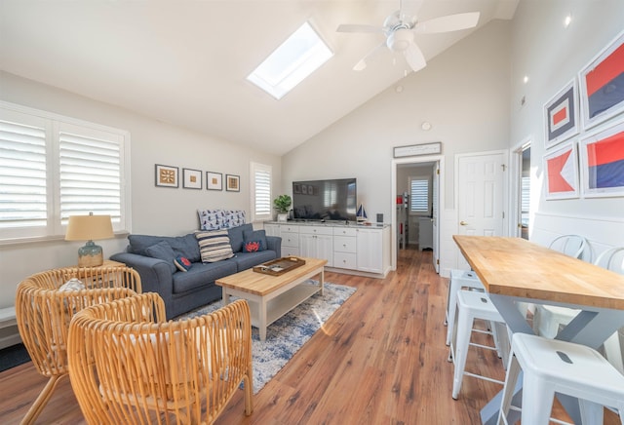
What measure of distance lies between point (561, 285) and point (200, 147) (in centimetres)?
410

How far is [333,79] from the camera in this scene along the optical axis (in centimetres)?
349

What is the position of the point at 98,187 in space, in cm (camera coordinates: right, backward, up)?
(-231, -256, 27)

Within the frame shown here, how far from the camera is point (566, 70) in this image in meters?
1.93

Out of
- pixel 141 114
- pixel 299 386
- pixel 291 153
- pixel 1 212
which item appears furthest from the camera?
pixel 291 153

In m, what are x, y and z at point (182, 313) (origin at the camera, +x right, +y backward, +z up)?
(-1.42, -2.60, -1.11)

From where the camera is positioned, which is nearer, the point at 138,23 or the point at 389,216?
the point at 138,23

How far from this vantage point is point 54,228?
2.25m

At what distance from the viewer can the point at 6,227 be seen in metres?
1.99

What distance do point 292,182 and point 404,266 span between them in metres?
2.88

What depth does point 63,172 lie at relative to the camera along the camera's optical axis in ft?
7.59

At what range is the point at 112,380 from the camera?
902mm

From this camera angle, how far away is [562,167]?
1.97 m

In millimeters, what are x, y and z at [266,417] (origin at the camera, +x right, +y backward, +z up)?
(-260, -1356, -1176)

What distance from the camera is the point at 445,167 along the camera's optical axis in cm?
387

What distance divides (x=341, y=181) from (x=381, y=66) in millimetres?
1899

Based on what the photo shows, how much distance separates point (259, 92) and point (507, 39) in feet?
12.0

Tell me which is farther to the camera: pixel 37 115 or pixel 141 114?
pixel 141 114

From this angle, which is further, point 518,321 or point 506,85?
point 506,85

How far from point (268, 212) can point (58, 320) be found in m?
3.82

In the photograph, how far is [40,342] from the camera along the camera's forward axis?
129cm

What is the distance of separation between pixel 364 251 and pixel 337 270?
628 mm

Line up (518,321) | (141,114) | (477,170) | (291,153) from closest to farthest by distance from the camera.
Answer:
1. (518,321)
2. (141,114)
3. (477,170)
4. (291,153)
